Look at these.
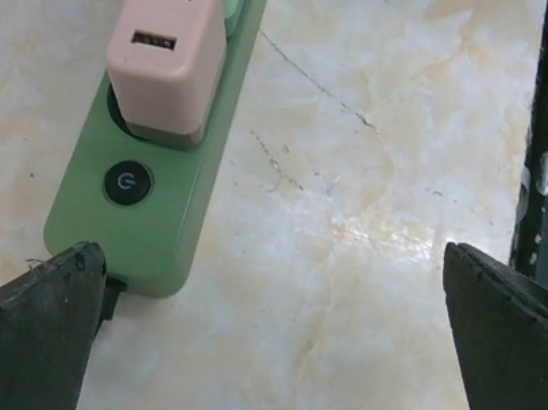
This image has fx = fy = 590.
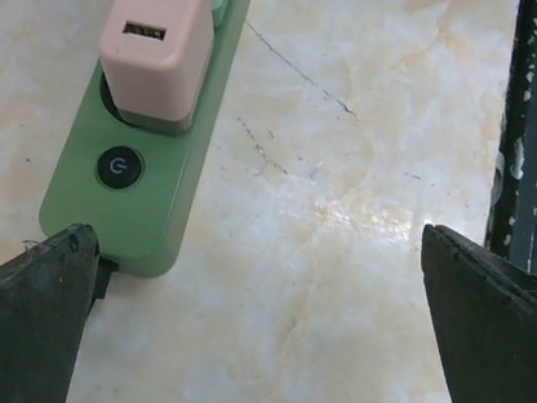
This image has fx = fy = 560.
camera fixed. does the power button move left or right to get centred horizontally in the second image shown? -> right
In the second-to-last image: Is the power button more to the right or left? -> left
